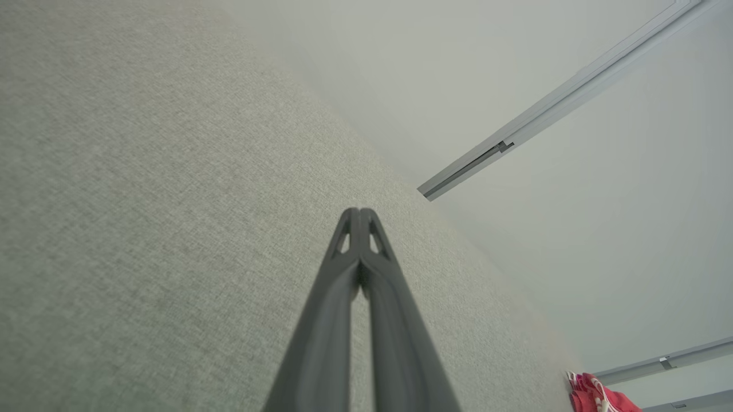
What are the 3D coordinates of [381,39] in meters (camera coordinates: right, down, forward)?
(0.035, -0.349, 0.614)

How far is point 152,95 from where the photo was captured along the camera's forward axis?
0.191 m

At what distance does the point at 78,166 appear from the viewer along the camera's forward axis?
136 millimetres

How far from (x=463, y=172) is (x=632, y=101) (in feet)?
1.274

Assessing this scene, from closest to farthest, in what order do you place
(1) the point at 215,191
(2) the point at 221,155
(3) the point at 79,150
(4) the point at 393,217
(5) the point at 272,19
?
(3) the point at 79,150 < (1) the point at 215,191 < (2) the point at 221,155 < (4) the point at 393,217 < (5) the point at 272,19

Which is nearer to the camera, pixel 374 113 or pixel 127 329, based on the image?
pixel 127 329

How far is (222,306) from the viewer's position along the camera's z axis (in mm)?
147

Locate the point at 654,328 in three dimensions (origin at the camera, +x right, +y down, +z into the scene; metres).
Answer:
(0.965, 0.434, 0.889)

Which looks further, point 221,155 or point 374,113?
point 374,113

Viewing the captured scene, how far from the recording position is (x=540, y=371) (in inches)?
14.38

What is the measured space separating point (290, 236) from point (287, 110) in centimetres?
16.2

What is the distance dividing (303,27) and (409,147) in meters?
0.375

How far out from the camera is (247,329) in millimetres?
149

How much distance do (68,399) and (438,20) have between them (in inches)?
27.81

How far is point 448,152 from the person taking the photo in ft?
2.374

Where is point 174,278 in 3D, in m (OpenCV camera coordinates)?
(-0.096, 0.040, 0.139)

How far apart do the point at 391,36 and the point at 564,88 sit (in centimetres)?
39.2

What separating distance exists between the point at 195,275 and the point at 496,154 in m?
0.721

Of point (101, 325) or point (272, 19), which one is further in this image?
point (272, 19)

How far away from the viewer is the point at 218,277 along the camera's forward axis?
154mm

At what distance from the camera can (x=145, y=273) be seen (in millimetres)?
132

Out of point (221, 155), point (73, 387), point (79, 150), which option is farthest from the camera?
point (221, 155)

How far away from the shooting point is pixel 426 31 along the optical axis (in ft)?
1.945
